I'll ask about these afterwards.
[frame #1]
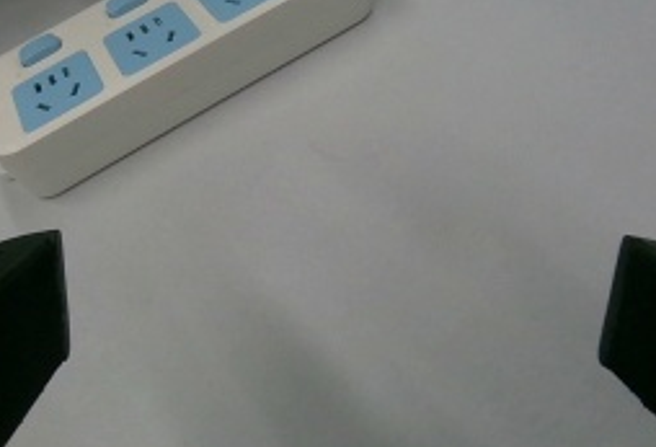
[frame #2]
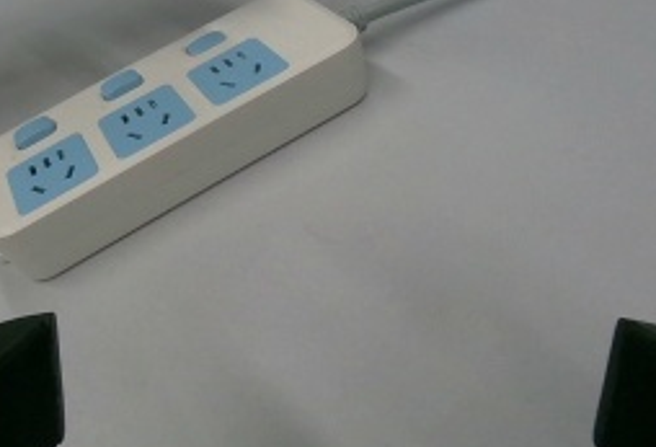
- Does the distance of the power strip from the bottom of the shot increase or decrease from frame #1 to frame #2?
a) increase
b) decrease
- b) decrease
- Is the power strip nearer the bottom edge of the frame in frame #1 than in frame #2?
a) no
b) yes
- a) no
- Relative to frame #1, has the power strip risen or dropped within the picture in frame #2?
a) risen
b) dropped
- b) dropped
